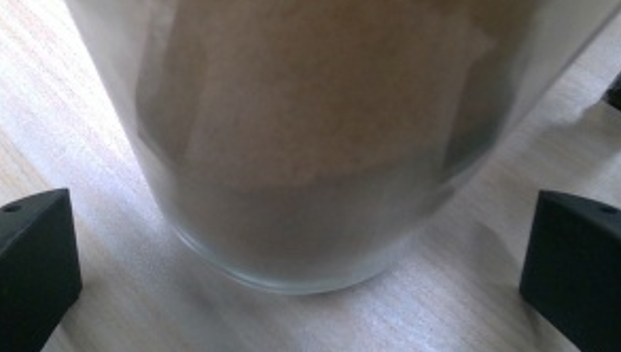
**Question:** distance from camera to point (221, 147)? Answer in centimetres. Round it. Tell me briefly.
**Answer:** 7 cm or so.

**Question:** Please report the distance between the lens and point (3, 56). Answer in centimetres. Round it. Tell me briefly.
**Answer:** It's 15 cm away.

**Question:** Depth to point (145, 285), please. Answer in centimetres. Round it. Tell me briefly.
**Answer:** The depth is 12 cm.

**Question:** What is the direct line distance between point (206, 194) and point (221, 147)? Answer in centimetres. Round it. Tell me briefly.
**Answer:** approx 2 cm

